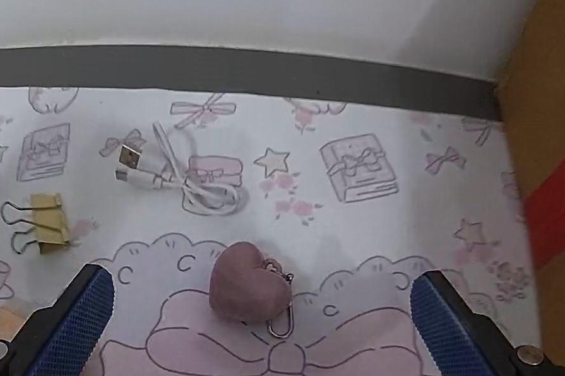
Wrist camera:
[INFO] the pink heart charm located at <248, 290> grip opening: 3.6 cm
